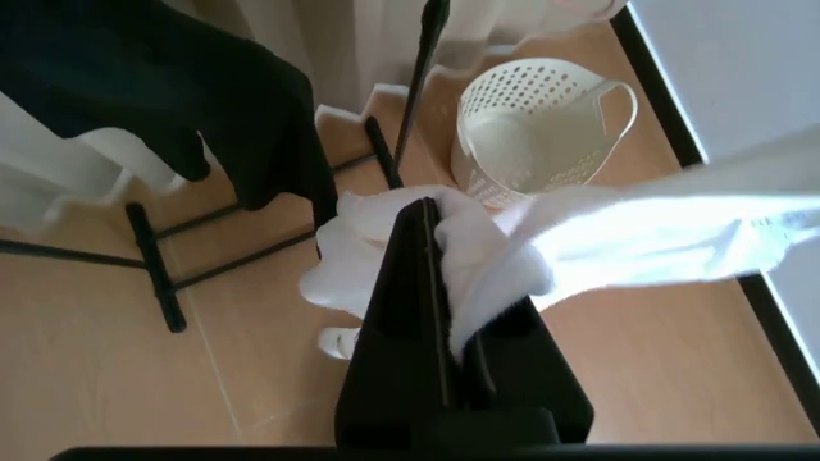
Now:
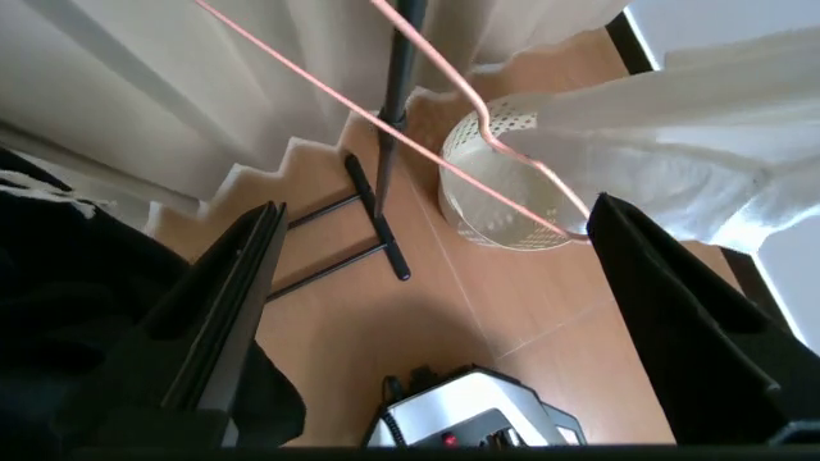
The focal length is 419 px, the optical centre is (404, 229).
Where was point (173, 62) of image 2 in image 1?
out of view
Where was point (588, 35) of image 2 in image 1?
[594, 26]
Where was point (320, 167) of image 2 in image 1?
[343, 129]
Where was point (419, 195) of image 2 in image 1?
[432, 160]
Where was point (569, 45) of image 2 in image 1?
[576, 34]
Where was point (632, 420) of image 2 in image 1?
[626, 381]
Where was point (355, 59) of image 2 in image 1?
[386, 19]
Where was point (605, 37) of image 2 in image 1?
[609, 29]
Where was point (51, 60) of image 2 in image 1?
out of view
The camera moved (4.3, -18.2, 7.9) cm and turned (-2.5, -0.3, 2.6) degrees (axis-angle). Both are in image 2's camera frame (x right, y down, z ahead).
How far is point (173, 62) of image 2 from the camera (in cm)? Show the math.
In image 1: out of view, so can't triangulate
Depth by eye ≈ 59.8 cm
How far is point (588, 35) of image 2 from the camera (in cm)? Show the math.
In image 1: (594, 26)
Lens distortion: small
Without the rotation = (594, 26) rotated by (2.5, 0.3, -2.6) degrees = (591, -6)
Shift in y = -6 - 35 = -41 px
Pixels from centre = -6 - 229 = -235 px
Depth = (focal length * move down - pixels from centre * move ahead) / shift = (419 * (-18.2) - (-235) * 7.9) / (-41) = (-7625.8 - (-1856.5)) / (-41) = -5769.3 / (-41) = 140.7 cm
